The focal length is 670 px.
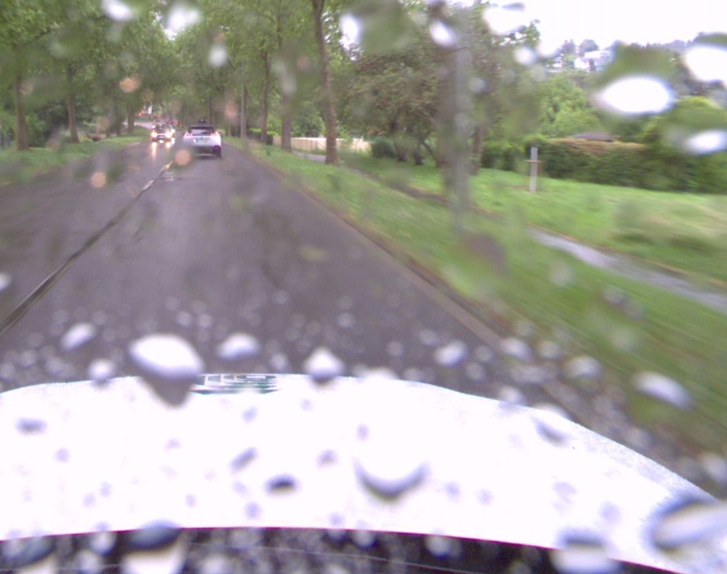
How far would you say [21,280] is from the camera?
6140 mm

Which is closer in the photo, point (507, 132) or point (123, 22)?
point (123, 22)

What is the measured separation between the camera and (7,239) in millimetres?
8315

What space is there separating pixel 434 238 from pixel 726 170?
27.5 metres

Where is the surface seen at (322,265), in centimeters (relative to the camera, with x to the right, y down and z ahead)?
(-48, -22, 749)

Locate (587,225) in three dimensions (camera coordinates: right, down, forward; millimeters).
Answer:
(6120, -1881, 21110)

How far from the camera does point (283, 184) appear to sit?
17298 millimetres

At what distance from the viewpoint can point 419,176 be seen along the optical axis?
38.4 m

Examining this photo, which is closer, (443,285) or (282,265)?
(443,285)

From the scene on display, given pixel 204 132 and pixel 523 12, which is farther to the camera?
pixel 523 12

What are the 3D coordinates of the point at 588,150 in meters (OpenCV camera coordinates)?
(11.54, -7.29, 38.36)

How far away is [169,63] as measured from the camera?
6213 centimetres

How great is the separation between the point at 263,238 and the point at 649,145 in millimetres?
28663

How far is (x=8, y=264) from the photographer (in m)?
6.79

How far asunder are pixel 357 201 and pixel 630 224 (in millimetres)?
10046

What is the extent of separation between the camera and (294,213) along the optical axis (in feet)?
37.6

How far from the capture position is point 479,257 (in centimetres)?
762

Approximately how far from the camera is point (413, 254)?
7796mm

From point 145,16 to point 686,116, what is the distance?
25.1m

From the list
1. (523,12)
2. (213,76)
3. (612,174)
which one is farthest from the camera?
(213,76)

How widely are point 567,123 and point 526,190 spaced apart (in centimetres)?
4158

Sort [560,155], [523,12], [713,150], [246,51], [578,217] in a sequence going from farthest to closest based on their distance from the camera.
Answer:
[523,12], [246,51], [560,155], [713,150], [578,217]

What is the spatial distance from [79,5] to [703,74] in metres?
69.4
